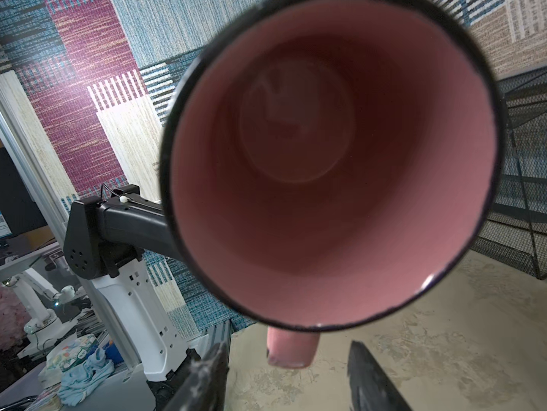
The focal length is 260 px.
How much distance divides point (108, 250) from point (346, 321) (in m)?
0.434

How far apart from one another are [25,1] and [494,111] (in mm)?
953

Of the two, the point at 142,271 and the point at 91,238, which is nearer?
the point at 91,238

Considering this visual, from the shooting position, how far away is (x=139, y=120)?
703 millimetres

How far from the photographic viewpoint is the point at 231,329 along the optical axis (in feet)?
2.586

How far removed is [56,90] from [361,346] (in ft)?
2.871

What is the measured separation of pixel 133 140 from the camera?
0.710 meters

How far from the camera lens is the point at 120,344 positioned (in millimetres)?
761

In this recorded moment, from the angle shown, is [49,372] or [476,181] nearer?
[476,181]

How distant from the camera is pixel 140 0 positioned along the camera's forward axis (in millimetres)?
658

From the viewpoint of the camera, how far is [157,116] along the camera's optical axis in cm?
70.5

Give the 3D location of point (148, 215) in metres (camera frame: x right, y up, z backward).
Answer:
(-0.166, -0.012, -0.356)

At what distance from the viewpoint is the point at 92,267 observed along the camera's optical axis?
0.401 metres

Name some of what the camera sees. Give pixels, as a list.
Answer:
- mug (322, 161)

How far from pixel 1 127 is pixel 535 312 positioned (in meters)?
1.203

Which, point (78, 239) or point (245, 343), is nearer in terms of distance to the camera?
point (78, 239)

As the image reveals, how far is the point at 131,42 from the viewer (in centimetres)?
67.2

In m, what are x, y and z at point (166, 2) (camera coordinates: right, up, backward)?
(-0.264, 0.473, -0.664)
